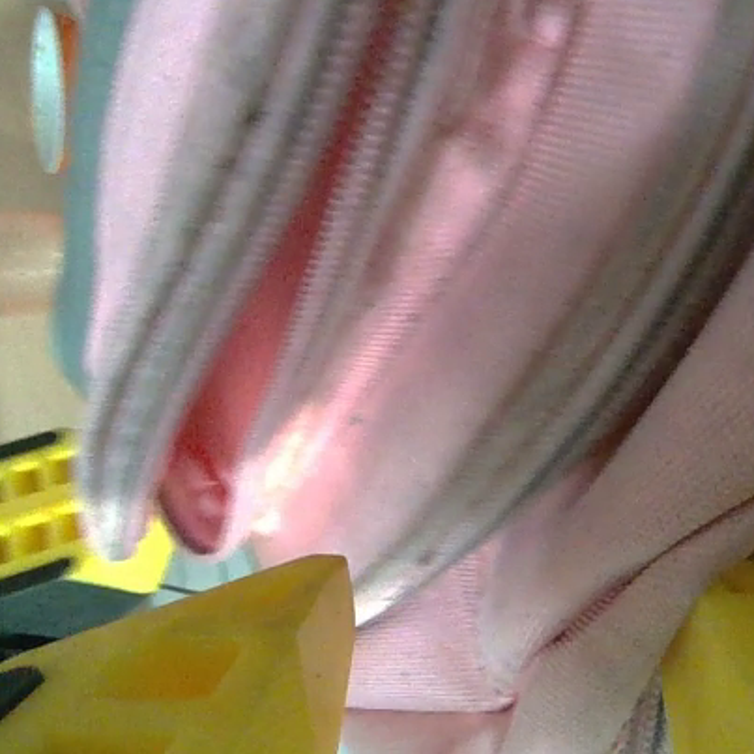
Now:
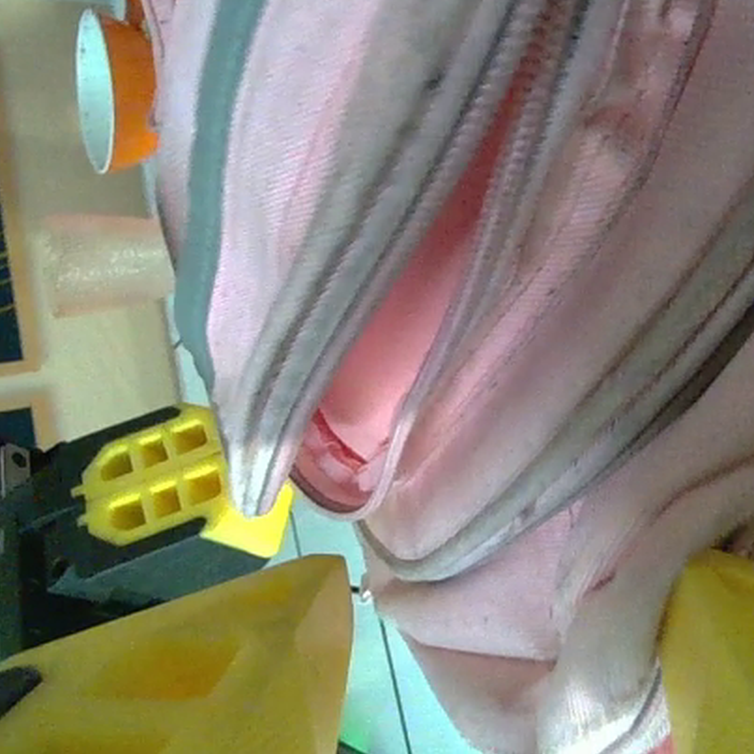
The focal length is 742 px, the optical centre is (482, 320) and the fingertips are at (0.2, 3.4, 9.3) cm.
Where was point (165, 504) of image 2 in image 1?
[35, 540]
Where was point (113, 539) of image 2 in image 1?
out of view
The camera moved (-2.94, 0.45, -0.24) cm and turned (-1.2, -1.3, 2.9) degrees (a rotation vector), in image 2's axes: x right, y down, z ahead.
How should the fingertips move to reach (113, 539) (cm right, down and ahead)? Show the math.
Match in image 1: out of view, so can't triangulate
Depth ≈ 21.6 cm
Right of the camera ≈ -10.9 cm
Down from the camera ≈ 6.5 cm
Offset = (right, down, depth) - fingertips = (-10.9, 6.5, 21.6) - (0.2, 3.4, 9.3) = (-11.1, 3.1, 12.3) cm
If I closed now, would that point be between the fingertips? no
